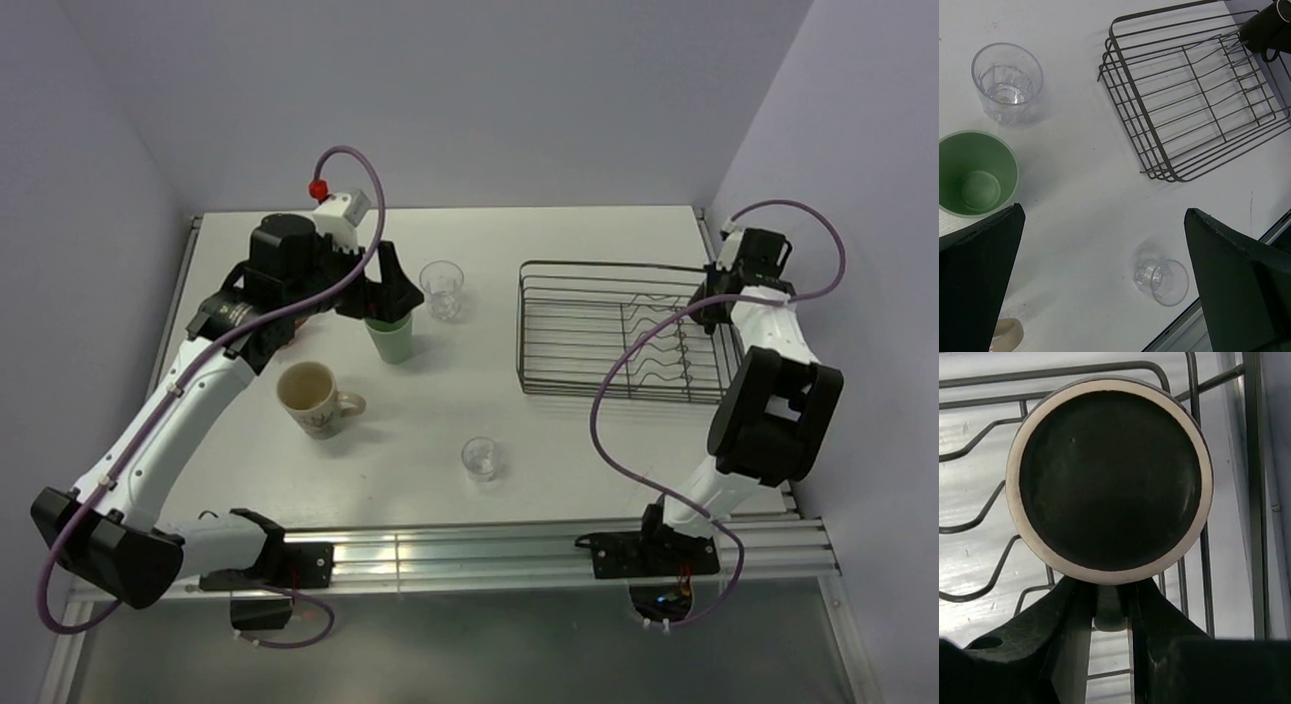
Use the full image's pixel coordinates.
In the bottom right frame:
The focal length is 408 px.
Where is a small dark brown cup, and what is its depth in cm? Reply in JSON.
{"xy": [1109, 492], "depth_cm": 9.9}
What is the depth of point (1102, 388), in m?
0.09
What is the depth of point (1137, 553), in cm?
10.1
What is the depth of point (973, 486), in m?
0.23
